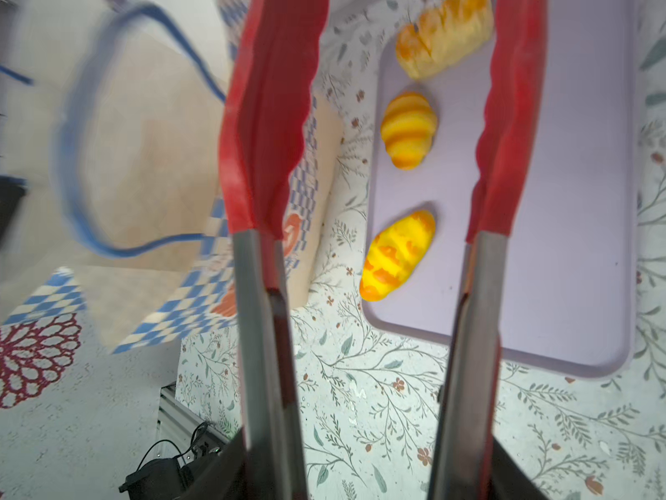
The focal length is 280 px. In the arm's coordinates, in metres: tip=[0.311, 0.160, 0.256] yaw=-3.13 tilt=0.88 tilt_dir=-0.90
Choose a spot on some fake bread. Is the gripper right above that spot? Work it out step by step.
Fake bread: at (398, 256)
Where the gripper would land: (501, 332)
Gap right in the picture ~ -0.096 m
Gap up in the picture ~ 0.079 m
Picture right, in the arm's axes = (cos(yaw), sin(yaw)) = (cos(-3.13), sin(-3.13)) = (-1.000, -0.012)
Picture up, in the arm's axes = (-sin(yaw), cos(yaw)) = (0.012, -1.000)
Move = gap right * picture right + gap up * picture up = -0.096 * (-1.000, -0.012) + 0.079 * (0.012, -1.000) = (0.097, -0.078) m
Goal = tip + move = (0.311, 0.160) + (0.097, -0.078) = (0.408, 0.082) m
Length of the move = sqrt(0.097**2 + (-0.078)**2) = 0.124 m
Lined up (within 0.02 m)? 0.124 >= 0.02, so no
